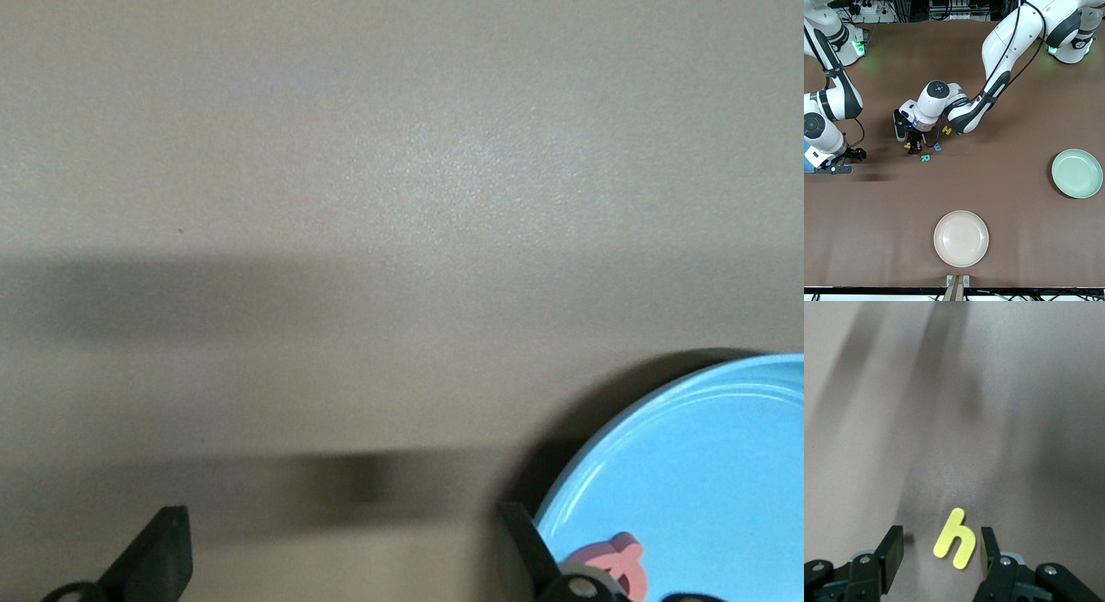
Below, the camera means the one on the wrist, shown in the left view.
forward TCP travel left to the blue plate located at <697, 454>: 4.2 centimetres
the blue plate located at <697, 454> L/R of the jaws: Right
